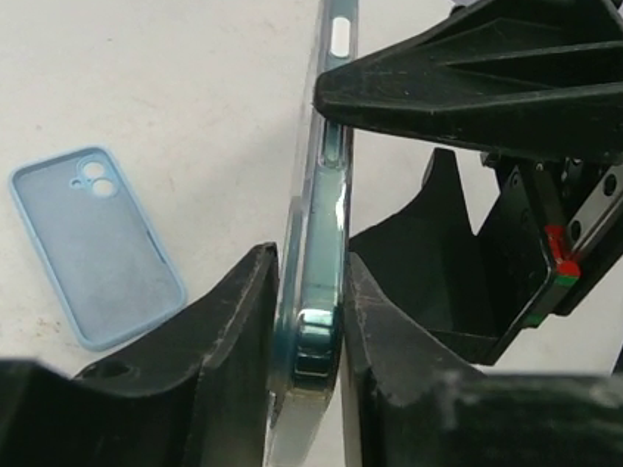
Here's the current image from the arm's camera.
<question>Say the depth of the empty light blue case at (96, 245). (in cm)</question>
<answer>I'd say 42 cm.</answer>
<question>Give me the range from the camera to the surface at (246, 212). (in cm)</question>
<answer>It's about 47 cm away.</answer>
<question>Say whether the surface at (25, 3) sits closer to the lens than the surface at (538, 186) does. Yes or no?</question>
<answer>No.</answer>
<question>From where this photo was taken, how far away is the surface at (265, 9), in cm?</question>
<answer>59 cm or so.</answer>
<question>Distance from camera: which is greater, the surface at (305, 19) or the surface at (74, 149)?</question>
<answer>The surface at (305, 19) is further away.</answer>
